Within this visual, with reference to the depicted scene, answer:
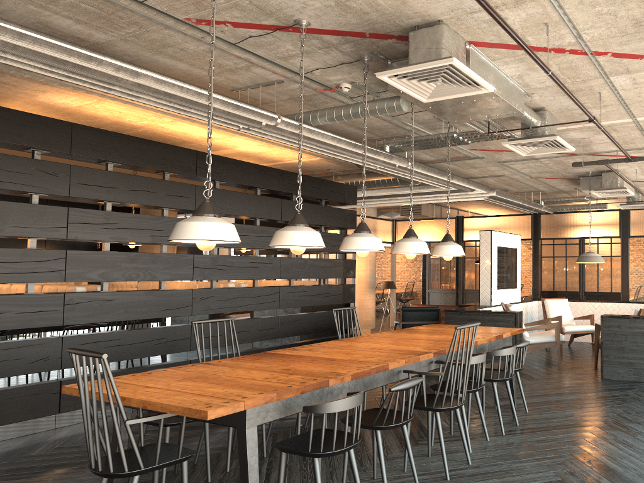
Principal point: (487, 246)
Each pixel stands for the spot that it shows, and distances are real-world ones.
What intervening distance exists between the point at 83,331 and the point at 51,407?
68cm

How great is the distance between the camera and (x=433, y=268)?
46.5 feet

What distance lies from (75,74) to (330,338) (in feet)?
16.0

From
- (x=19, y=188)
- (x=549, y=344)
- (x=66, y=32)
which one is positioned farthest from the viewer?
(x=549, y=344)

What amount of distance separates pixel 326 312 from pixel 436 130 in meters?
3.22

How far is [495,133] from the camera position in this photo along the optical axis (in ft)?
16.9

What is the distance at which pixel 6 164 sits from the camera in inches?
170

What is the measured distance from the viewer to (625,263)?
10.9m

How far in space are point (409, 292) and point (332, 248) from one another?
34.9ft

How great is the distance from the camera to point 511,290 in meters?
9.68

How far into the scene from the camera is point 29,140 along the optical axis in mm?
4456

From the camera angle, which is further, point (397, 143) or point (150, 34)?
point (397, 143)

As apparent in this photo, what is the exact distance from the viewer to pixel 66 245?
9.69 metres

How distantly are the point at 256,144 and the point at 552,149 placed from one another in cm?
405

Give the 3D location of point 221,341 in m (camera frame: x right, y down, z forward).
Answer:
(-3.09, 1.10, 6.07)

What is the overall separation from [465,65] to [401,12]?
0.56 m

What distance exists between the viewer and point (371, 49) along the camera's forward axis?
4.03 meters

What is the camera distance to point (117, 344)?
506 centimetres

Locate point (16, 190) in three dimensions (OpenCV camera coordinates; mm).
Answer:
(-3941, -472, 4368)

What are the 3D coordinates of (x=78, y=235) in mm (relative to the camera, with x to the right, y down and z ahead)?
(-3739, -103, 4775)

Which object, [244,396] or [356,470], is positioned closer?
[244,396]

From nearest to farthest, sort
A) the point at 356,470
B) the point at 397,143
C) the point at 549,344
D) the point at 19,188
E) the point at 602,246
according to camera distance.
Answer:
1. the point at 356,470
2. the point at 19,188
3. the point at 397,143
4. the point at 549,344
5. the point at 602,246

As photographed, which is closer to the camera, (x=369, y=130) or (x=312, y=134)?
(x=312, y=134)
